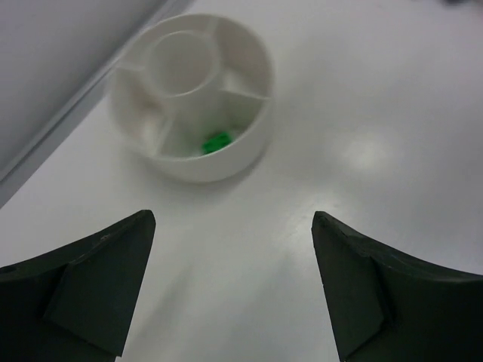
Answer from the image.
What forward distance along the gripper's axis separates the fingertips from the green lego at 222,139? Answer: 13.9 centimeters.
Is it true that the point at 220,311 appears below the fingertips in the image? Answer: Yes.
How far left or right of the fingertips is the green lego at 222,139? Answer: 1.5 centimeters to the left.
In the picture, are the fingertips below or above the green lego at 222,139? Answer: Below.
